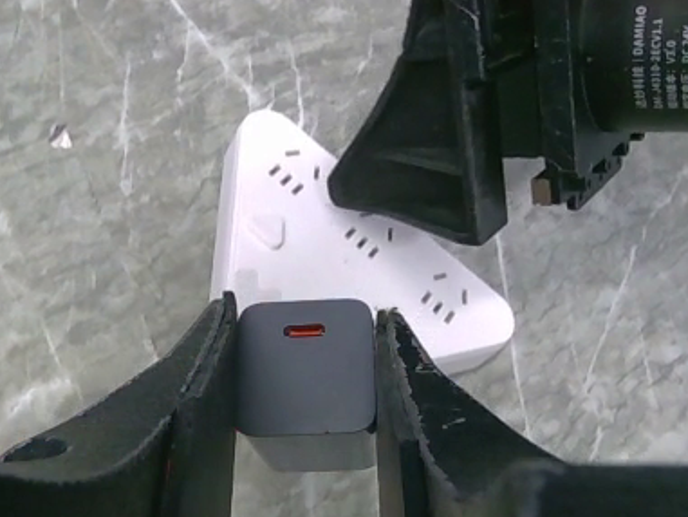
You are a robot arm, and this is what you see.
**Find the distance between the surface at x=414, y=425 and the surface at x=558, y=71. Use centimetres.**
Approximately 15.0 centimetres.

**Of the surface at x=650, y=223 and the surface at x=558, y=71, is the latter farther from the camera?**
No.

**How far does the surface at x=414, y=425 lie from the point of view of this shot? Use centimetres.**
The camera is 8.5 centimetres from the surface at x=414, y=425.

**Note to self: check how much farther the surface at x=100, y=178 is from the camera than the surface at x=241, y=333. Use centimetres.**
Around 17.6 centimetres, I think.

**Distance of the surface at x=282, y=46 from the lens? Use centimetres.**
The camera is 36.8 centimetres from the surface at x=282, y=46.

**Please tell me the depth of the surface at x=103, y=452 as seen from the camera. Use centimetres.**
The surface at x=103, y=452 sits about 7.7 centimetres away.

